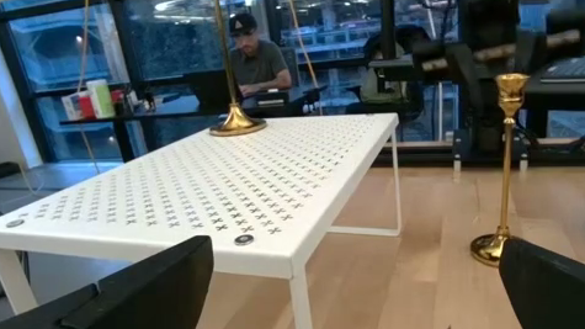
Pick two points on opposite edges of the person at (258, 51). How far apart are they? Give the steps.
True size ≈ 35.1 cm
Edges: (230, 60), (277, 46)
Apparent size = sqrt((277 - 230)^2 + (60 - 46)^2) = 49 px
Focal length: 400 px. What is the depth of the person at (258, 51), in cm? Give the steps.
Distance from the camera = focal length * true size / apparent size = 400 * 35.1 / 49 = 286.5 cm
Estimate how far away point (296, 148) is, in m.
0.366
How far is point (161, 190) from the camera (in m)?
0.294
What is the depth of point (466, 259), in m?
0.443
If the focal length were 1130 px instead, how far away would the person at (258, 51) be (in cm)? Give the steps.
Distance from the camera = focal length * true size / apparent size = 1130 * 35.1 / 49 = 809.4 cm
